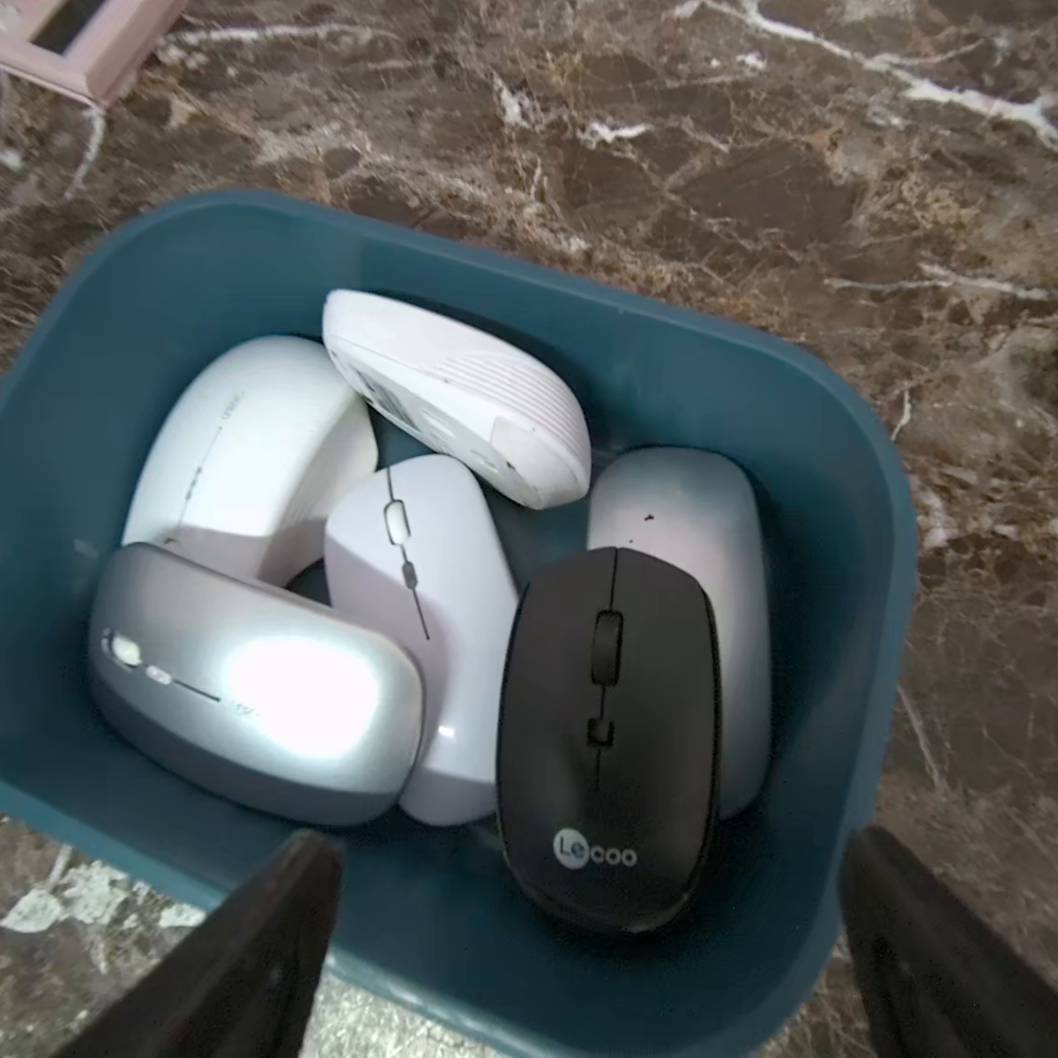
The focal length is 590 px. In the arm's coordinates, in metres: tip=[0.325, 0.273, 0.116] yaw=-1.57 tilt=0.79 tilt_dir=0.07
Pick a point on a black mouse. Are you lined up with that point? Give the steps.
Black mouse: at (607, 765)
Going straight down, the gripper lands at: (598, 828)
Error right in the image ≈ 0.003 m
Error up in the image ≈ 0.013 m
Image right, in the arm's axes = (cos(yaw), sin(yaw)) = (cos(-1.57), sin(-1.57)) = (0.001, -1.000)
Image up, in the arm's axes = (-sin(yaw), cos(yaw)) = (1.000, 0.001)
Move = error right * image right + error up * image up = 0.003 * (0.001, -1.000) + 0.013 * (1.000, 0.001) = (0.013, -0.003) m
Goal = tip + move = (0.325, 0.273) + (0.013, -0.003) = (0.338, 0.270) m
Length of the move = sqrt(0.013^2 + (-0.003)^2) = 0.013 m
Lined up (within 0.02 m)? 0.013 < 0.02, so yes
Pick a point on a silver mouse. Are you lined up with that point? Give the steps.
Silver mouse: at (272, 699)
Going straight down, the gripper lands at: (598, 828)
Error right in the image ≈ -0.088 m
Error up in the image ≈ 0.027 m
Image right, in the arm's axes = (cos(yaw), sin(yaw)) = (cos(-1.57), sin(-1.57)) = (0.001, -1.000)
Image up, in the arm's axes = (-sin(yaw), cos(yaw)) = (1.000, 0.001)
Move = error right * image right + error up * image up = -0.088 * (0.001, -1.000) + 0.027 * (1.000, 0.001) = (0.027, 0.088) m
Goal = tip + move = (0.325, 0.273) + (0.027, 0.088) = (0.352, 0.361) m
Length of the move = sqrt(0.027^2 + 0.088^2) = 0.092 m
Lined up (within 0.02 m)? 0.092 >= 0.02, so no
